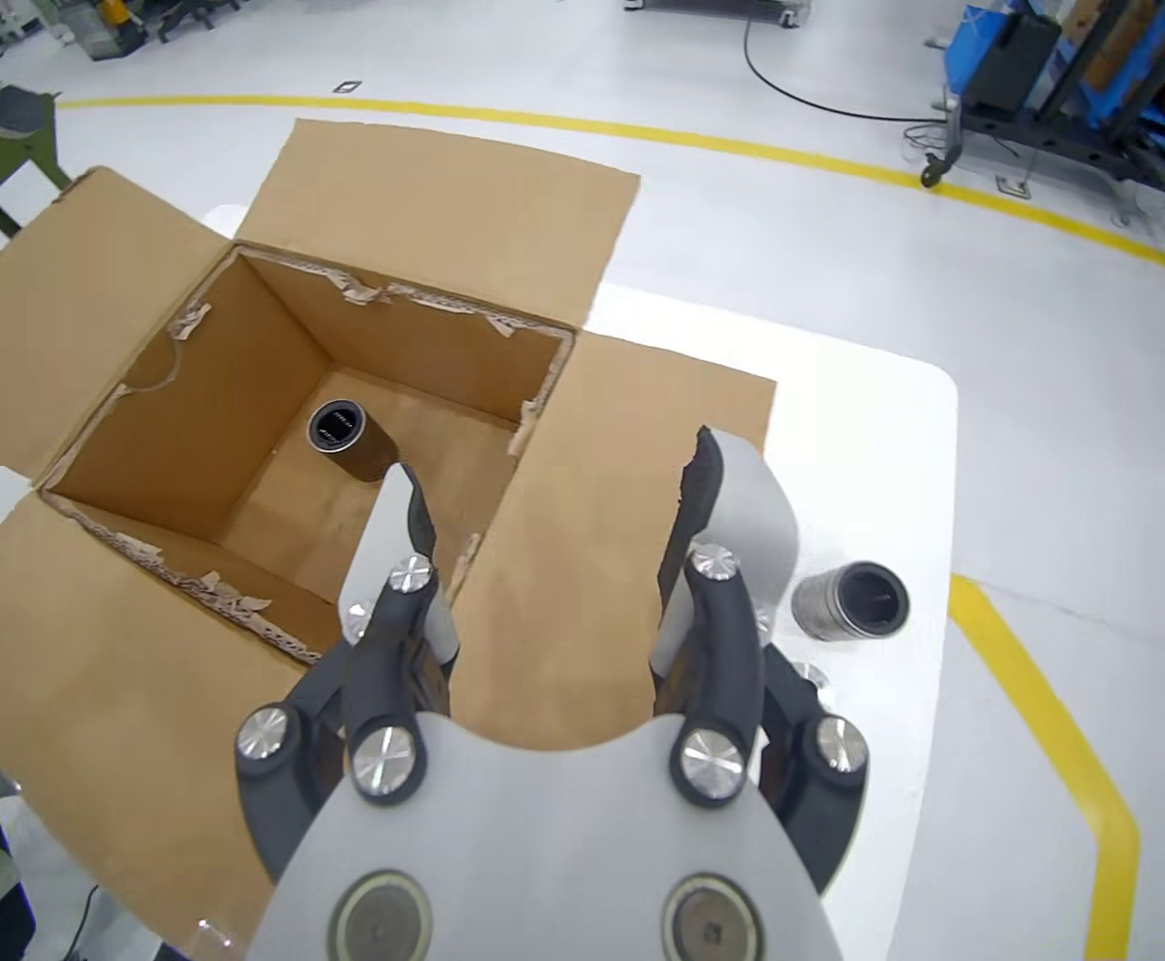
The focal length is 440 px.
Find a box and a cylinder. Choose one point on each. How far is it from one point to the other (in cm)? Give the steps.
Box: pixel (422, 275), depth ~ 29.4 cm
Cylinder: pixel (341, 429), depth ~ 38.1 cm
Gap across the image ~ 14.0 cm
Depth gap = 38.1 - 29.4 = 8.7 cm
Straight-line distance = sqrt(gap across the image**2 + depth gap**2) = sqrt(14.0**2 + 8.7**2) = 16.5 cm
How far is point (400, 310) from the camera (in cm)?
32.4
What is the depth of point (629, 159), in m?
1.609
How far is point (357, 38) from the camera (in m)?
2.315
